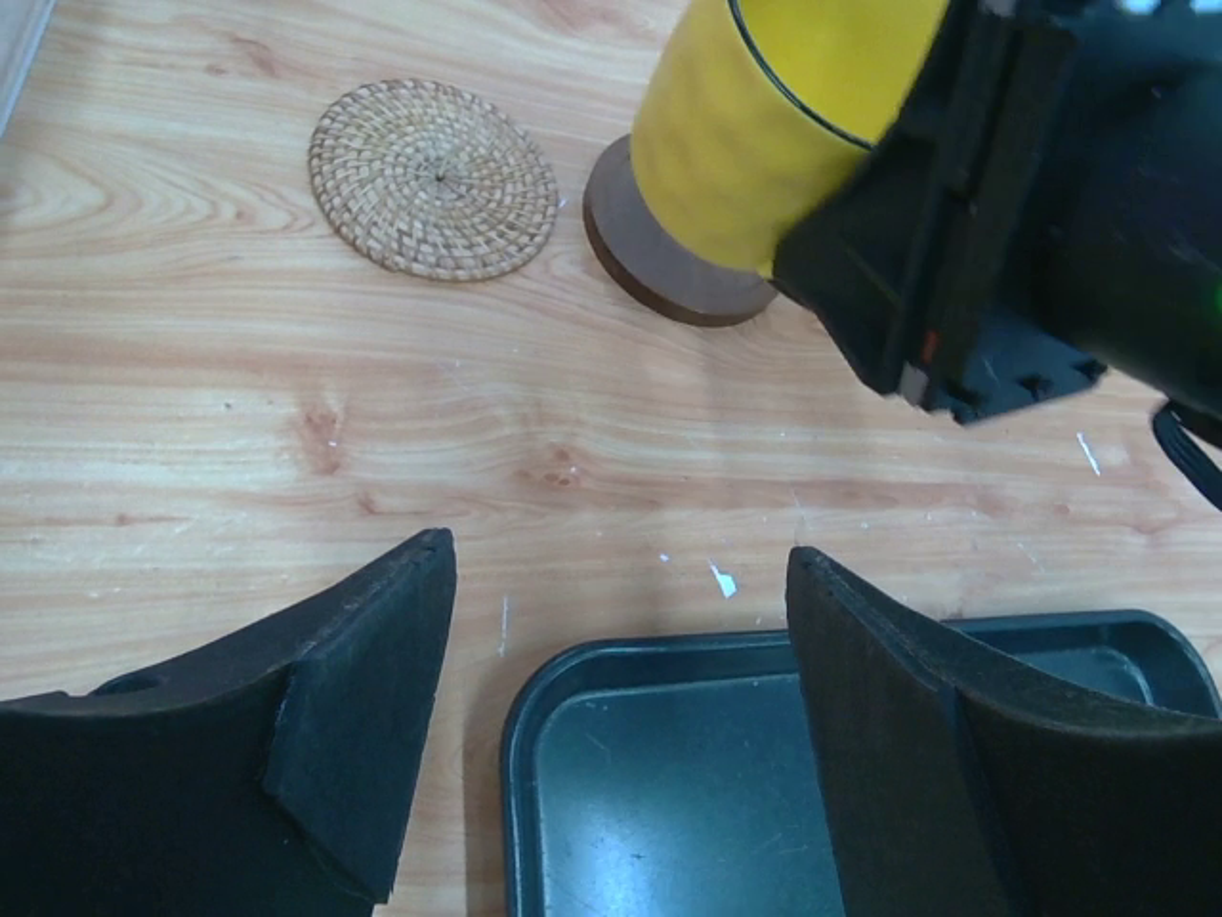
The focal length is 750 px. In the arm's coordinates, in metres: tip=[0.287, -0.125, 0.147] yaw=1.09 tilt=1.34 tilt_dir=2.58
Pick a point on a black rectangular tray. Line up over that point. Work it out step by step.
Black rectangular tray: pixel (659, 784)
Where the gripper would land: (492, 673)
Error right in the picture ≈ 0.064 m
Error up in the picture ≈ -0.034 m
Picture right, in the arm's axes = (cos(yaw), sin(yaw)) = (cos(1.09), sin(1.09)) = (0.462, 0.887)
Picture up, in the arm's axes = (-sin(yaw), cos(yaw)) = (-0.887, 0.462)
Move = error right × picture right + error up × picture up = 0.064 × (0.462, 0.887) + (-0.034) × (-0.887, 0.462) = (0.060, 0.041) m
Goal = tip + move = (0.287, -0.125) + (0.060, 0.041) = (0.347, -0.084) m
Length of the move = √(0.060² + 0.041²) = 0.073 m
Lined up before the move (within 0.02 m)? 0.073 ≥ 0.02, so no
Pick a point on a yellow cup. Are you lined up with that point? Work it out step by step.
Yellow cup: pixel (770, 96)
Where the gripper would land: (492, 673)
Error right in the picture ≈ 0.031 m
Error up in the picture ≈ 0.124 m
Picture right, in the arm's axes = (cos(yaw), sin(yaw)) = (cos(1.09), sin(1.09)) = (0.462, 0.887)
Picture up, in the arm's axes = (-sin(yaw), cos(yaw)) = (-0.887, 0.462)
Move = error right × picture right + error up × picture up = 0.031 × (0.462, 0.887) + 0.124 × (-0.887, 0.462) = (-0.096, 0.085) m
Goal = tip + move = (0.287, -0.125) + (-0.096, 0.085) = (0.191, -0.040) m
Length of the move = √((-0.096)² + 0.085²) = 0.128 m
Lined up (within 0.02 m)? 0.128 ≥ 0.02, so no
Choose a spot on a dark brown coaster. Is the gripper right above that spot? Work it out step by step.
Dark brown coaster: pixel (684, 287)
Where the gripper would land: (492, 673)
Error right in the picture ≈ 0.068 m
Error up in the picture ≈ 0.179 m
Picture right, in the arm's axes = (cos(yaw), sin(yaw)) = (cos(1.09), sin(1.09)) = (0.462, 0.887)
Picture up, in the arm's axes = (-sin(yaw), cos(yaw)) = (-0.887, 0.462)
Move = error right × picture right + error up × picture up = 0.068 × (0.462, 0.887) + 0.179 × (-0.887, 0.462) = (-0.127, 0.143) m
Goal = tip + move = (0.287, -0.125) + (-0.127, 0.143) = (0.160, 0.018) m
Length of the move = √((-0.127)² + 0.143²) = 0.191 m
Lined up (within 0.02 m)? 0.191 ≥ 0.02, so no
